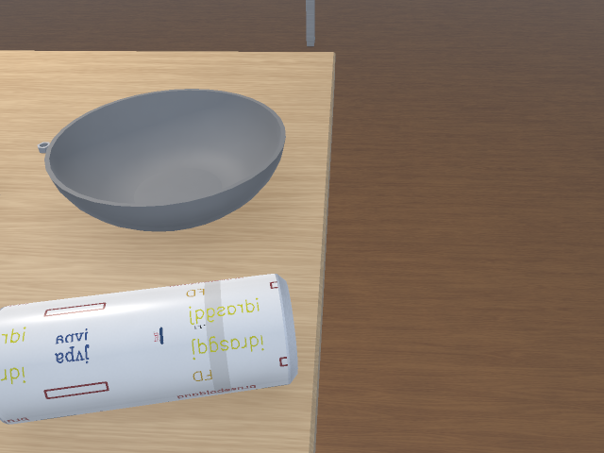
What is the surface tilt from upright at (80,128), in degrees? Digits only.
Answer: 13
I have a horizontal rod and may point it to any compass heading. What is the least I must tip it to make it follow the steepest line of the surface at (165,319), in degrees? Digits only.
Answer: 19
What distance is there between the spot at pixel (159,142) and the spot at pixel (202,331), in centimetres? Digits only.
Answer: 24.0
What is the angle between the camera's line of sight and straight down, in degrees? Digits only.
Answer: 52
